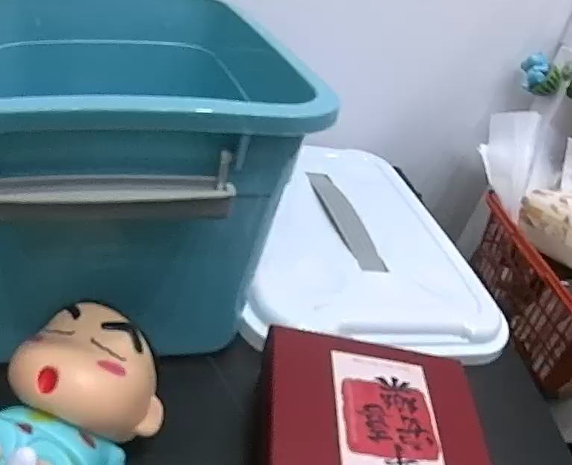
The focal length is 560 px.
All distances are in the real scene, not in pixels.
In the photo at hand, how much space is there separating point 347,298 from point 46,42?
0.303m

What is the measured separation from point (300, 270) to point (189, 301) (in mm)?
106

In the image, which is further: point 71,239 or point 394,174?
point 394,174

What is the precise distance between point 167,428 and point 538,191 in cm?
38.4

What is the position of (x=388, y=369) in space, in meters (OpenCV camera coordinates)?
(0.052, 0.068, 0.268)

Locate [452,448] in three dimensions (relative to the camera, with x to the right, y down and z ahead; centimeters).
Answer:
(7.9, 9.7, 23.4)

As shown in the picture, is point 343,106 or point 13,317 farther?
point 343,106

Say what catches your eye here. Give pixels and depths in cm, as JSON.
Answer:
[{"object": "open teal bin", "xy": [101, 112], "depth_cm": 18.4}, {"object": "cartoon boy doll", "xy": [57, 400], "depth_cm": 18.9}, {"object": "dark red box", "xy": [370, 429], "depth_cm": 23.2}]

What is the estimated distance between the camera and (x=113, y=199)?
174mm

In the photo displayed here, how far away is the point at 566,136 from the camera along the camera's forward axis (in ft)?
1.736

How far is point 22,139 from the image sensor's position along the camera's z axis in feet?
0.608

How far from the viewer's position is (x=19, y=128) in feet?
0.581

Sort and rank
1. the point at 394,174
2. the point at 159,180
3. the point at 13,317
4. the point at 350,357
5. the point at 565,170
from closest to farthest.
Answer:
the point at 159,180 < the point at 13,317 < the point at 350,357 < the point at 565,170 < the point at 394,174

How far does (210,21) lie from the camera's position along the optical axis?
16.35 inches

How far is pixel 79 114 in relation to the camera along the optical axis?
0.182 meters

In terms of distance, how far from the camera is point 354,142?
1.896 feet

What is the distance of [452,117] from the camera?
57.5cm

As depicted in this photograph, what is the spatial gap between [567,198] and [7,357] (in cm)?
44.3
